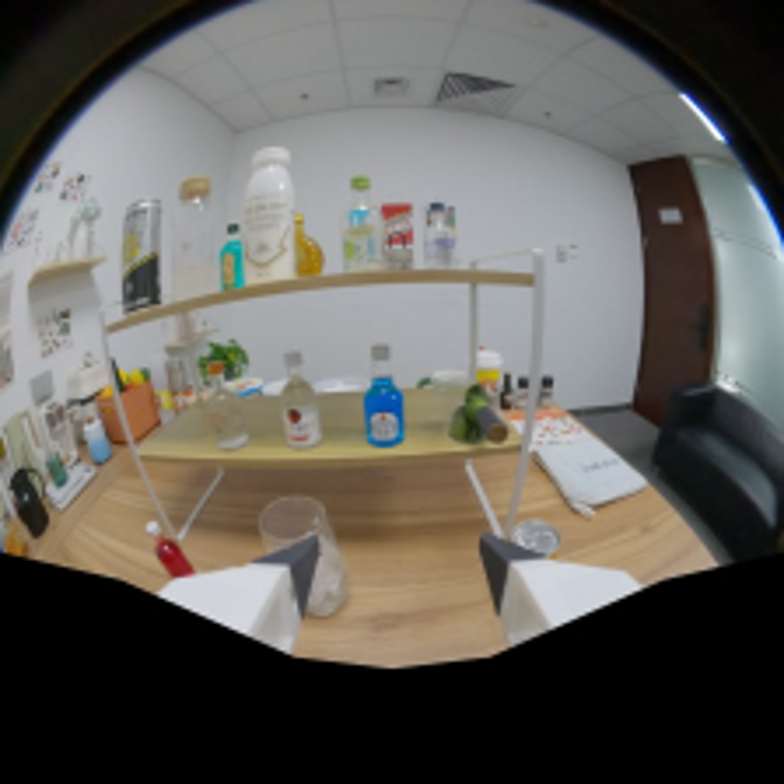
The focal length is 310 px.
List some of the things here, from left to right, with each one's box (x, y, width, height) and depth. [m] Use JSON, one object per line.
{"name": "two-tier wooden shelf", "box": [102, 252, 440, 287], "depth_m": 0.389}
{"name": "small red bottle", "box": [147, 522, 49, 56], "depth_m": 0.247}
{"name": "clear glass bottle", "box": [172, 175, 45, 126], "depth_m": 0.243}
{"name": "clear glass bottle", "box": [203, 360, 45, 92], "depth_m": 0.285}
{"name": "teal bottle", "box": [220, 224, 25, 66], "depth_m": 0.339}
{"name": "white plastic bottle", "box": [242, 147, 56, 137], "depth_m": 0.228}
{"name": "clear glass cup", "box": [259, 497, 87, 119], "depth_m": 0.269}
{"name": "clear glass bottle", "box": [280, 350, 42, 98], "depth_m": 0.289}
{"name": "clear glass bottle", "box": [294, 214, 32, 62], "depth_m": 0.343}
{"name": "clear glass bottle", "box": [343, 175, 39, 98], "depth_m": 0.235}
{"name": "clear glass bottle", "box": [364, 346, 42, 102], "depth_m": 0.291}
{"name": "clear glass bottle", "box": [424, 203, 31, 67], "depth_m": 0.333}

